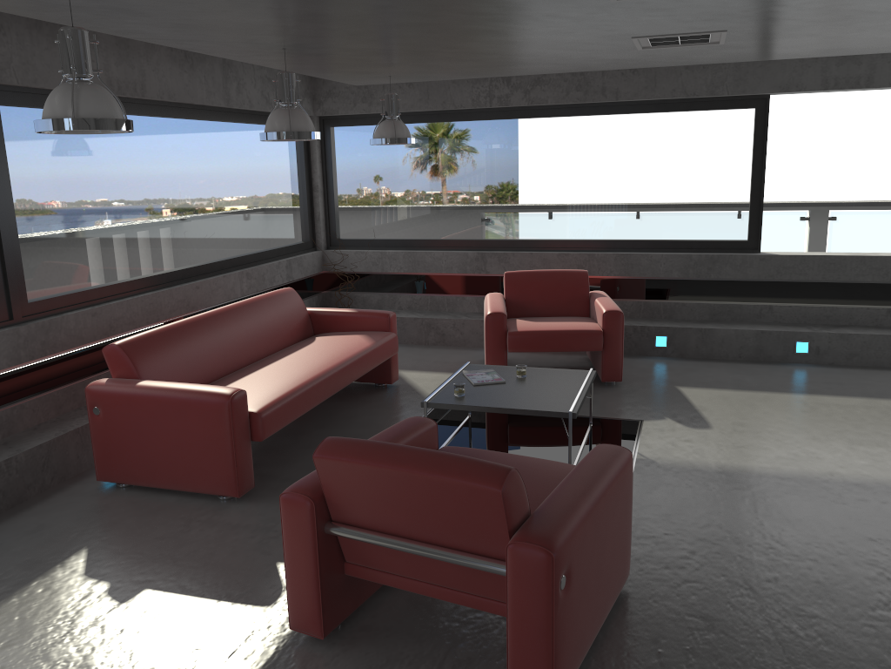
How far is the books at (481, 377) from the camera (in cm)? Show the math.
Edges: (466, 377), (502, 377)
Actual size ≈ 25.5 cm
Apparent size = 502 − 466 = 36 px
Focal length ≈ 770 px
Distance = focal length × actual size ÷ apparent size = 770 × 25.5 ÷ 36 = 545.4 cm
